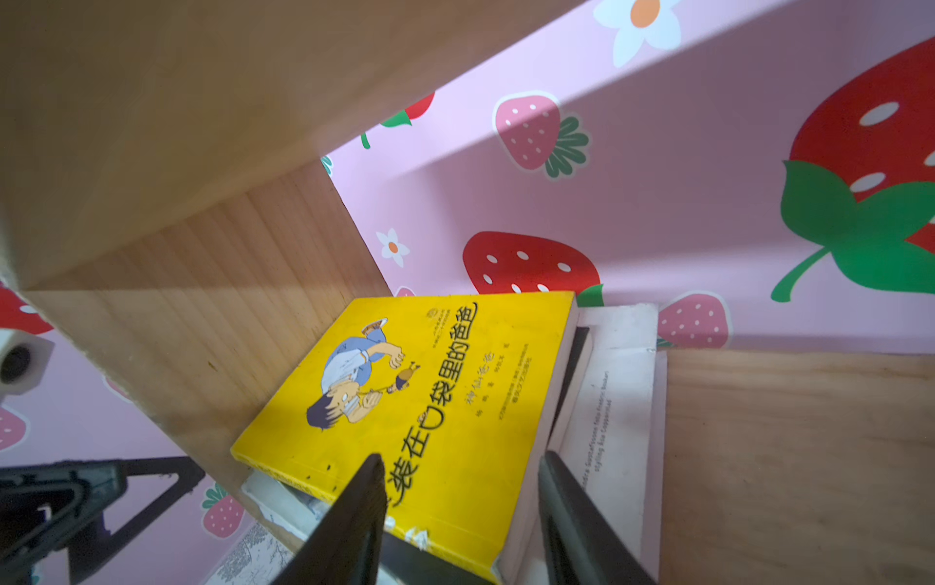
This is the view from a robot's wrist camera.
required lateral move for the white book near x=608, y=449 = right
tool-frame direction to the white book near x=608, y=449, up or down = down
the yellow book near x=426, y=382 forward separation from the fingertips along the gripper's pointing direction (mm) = 89
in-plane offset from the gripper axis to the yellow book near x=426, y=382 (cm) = 2 to the left, then 5 down
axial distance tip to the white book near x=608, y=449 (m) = 0.04
